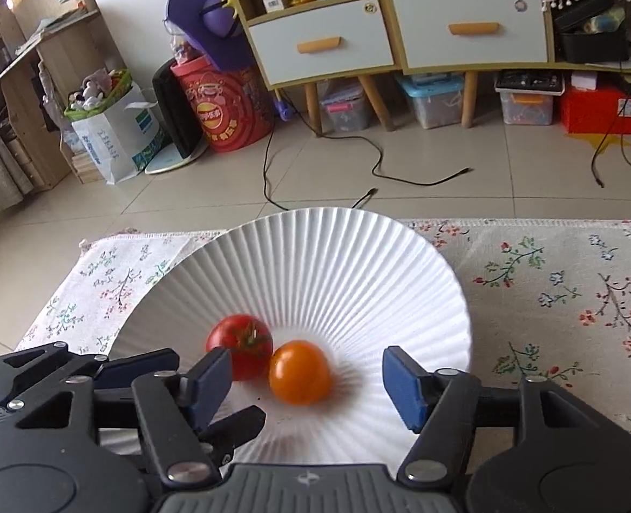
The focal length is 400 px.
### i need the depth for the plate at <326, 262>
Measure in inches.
9.6 inches

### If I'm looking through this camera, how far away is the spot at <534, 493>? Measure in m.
0.043 metres

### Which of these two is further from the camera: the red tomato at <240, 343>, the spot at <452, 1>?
The spot at <452, 1>

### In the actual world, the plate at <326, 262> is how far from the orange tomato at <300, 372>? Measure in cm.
7.9 centimetres

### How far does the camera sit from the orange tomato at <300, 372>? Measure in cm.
18.6 centimetres

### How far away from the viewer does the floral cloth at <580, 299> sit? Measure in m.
0.198 metres

